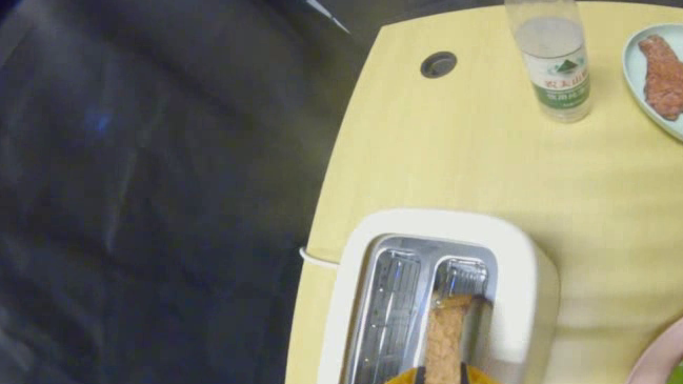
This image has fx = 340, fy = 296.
* **Distance (the white toaster located at x=518, y=265, the yellow table located at x=627, y=214) (centimeters):** 20
* **deeper object, the yellow table located at x=627, y=214 vs the surface at x=298, y=315:** surface at x=298, y=315
* **the white toaster located at x=518, y=265 depth value (centimeters):** 15
* **sensor-to-surface at x=680, y=67 distance (centimeters):** 22
* **the surface at x=286, y=6 z distance from camera (centimeters):** 56
* **camera depth of the surface at x=661, y=86 (centimeters):** 23
* **the surface at x=219, y=198 depth from viewpoint (centimeters):** 59
* **the surface at x=630, y=175 → the surface at x=680, y=67 length (centimeters):** 17
